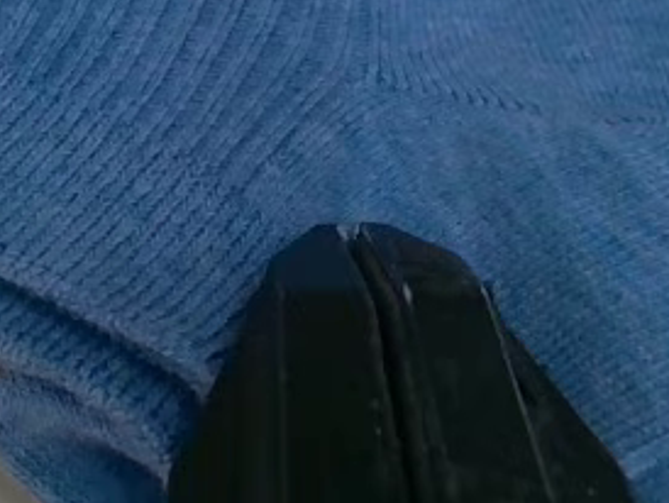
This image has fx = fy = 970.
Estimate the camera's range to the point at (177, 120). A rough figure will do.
Approx. 10 centimetres.
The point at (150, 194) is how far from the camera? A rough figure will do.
Approx. 9 centimetres.
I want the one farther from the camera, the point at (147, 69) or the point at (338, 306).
The point at (147, 69).
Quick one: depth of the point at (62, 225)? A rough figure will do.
Approx. 9 centimetres.
